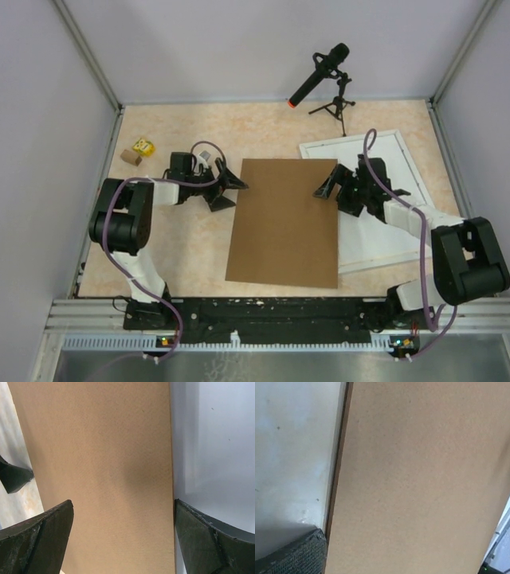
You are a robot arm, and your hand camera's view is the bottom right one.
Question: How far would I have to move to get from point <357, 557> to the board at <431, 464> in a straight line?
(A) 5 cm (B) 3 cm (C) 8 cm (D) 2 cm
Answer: C

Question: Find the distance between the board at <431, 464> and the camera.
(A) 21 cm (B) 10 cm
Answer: A

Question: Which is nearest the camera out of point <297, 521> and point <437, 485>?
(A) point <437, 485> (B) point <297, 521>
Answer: B

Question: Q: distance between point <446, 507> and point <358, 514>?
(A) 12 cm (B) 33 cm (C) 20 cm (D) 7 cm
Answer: A

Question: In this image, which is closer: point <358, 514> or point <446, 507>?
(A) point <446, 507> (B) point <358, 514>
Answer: B

